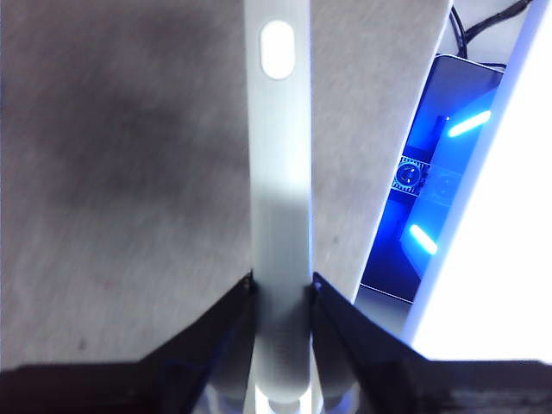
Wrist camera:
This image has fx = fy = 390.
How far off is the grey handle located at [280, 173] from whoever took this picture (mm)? About 112 mm
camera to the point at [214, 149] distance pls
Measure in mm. About 232 mm
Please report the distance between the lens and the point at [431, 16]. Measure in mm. About 217 mm
